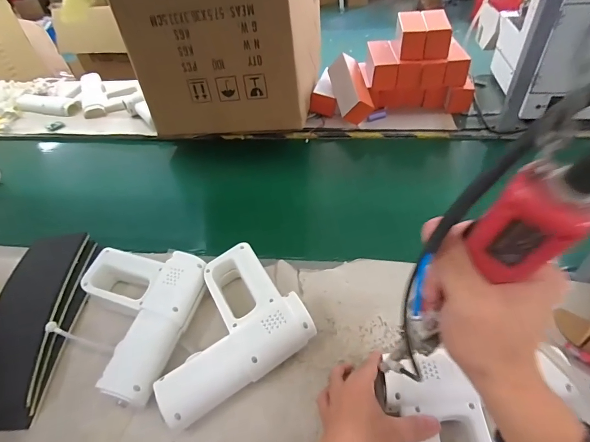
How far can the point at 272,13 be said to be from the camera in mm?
705

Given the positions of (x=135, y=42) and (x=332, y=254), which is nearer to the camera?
(x=135, y=42)

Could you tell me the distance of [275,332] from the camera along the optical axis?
1.493ft

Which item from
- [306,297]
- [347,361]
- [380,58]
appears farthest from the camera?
[380,58]

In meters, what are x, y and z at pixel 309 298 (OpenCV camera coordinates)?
(0.022, 0.120, 0.551)

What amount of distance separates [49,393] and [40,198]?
0.95 m

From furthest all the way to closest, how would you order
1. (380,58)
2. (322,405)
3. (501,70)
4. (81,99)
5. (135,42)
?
(81,99), (501,70), (380,58), (135,42), (322,405)

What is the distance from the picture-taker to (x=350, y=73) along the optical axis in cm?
89.9

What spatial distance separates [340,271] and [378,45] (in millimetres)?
697

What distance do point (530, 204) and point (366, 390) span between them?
298mm

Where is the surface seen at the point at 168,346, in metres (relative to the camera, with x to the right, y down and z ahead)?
(-0.173, 0.172, 0.488)

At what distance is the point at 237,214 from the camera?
902mm

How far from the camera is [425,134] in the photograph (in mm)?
887

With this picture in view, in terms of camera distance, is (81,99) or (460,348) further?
(81,99)

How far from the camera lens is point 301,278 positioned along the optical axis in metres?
0.58

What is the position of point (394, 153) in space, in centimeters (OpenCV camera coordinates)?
(27.1, -18.5, 97.2)

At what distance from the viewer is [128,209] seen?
114.3 centimetres

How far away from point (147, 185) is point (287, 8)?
0.65 metres

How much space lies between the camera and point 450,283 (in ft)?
0.71

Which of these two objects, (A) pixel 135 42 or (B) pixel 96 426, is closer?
(B) pixel 96 426

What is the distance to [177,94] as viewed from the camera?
824 mm

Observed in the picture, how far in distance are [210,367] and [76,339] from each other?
9.73 inches

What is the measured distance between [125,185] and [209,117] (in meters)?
0.46
